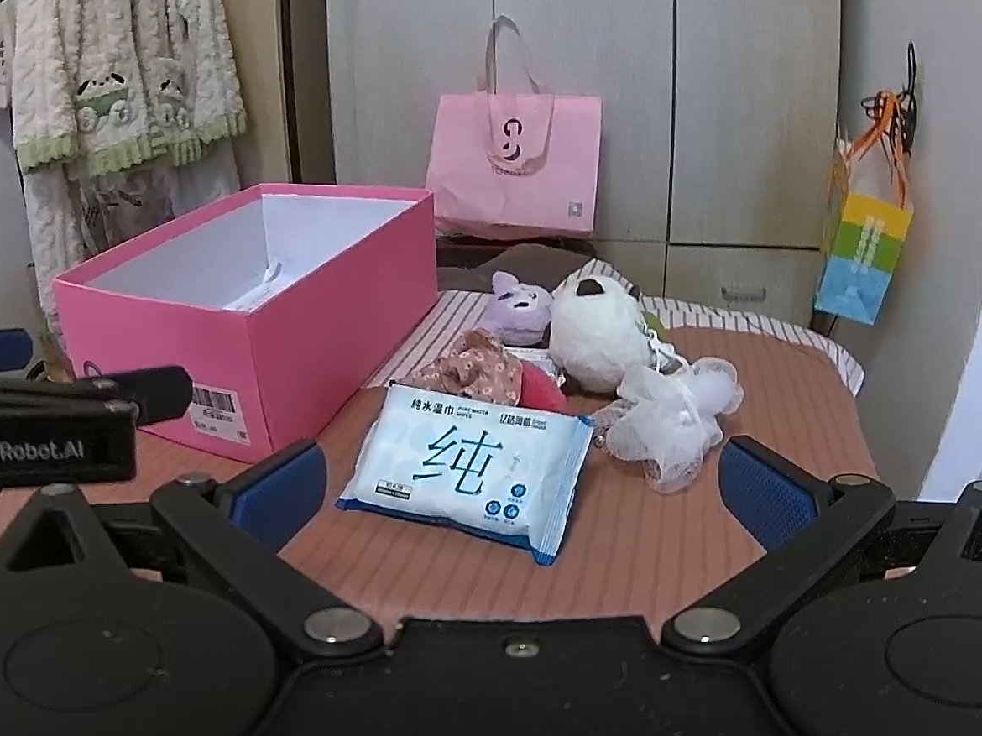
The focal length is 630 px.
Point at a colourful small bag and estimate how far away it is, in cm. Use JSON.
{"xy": [869, 190], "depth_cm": 82.0}
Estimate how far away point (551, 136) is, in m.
1.101
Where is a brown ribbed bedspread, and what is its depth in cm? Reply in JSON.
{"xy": [639, 553], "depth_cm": 31.3}
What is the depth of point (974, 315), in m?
0.607
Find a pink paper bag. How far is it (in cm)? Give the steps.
Position in the image: (514, 163)
Edge pixels: (435, 122), (600, 137)
Size in pixels = √((600 - 435)² + (137 - 122)²) = 166 px
Real size ≈ 30.8 cm
Depth = focal length × real size / size in pixels = 630 × 30.8 / 166 = 116.9 cm
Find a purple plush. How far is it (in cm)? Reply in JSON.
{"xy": [514, 318], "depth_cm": 51.6}
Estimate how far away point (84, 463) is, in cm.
13.0
